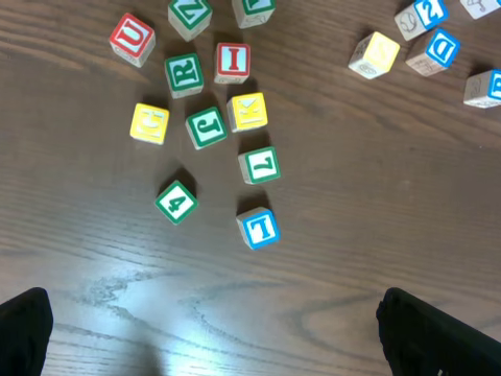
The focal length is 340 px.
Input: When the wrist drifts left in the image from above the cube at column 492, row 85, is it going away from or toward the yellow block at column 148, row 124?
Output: toward
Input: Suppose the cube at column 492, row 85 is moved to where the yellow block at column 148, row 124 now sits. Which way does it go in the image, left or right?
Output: left
